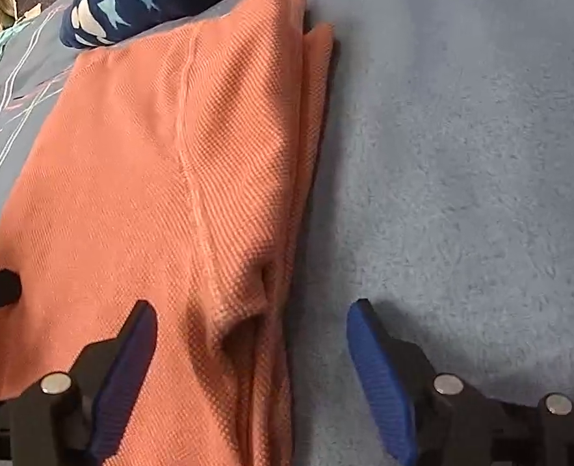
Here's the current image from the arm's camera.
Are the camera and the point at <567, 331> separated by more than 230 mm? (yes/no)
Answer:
No
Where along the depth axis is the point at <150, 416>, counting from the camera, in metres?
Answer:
Approximately 0.122 m
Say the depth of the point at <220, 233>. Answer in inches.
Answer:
Approximately 5.1 in
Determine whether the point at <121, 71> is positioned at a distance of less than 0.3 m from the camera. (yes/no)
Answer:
Yes
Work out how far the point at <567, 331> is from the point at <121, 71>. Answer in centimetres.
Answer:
Approximately 26.4 cm
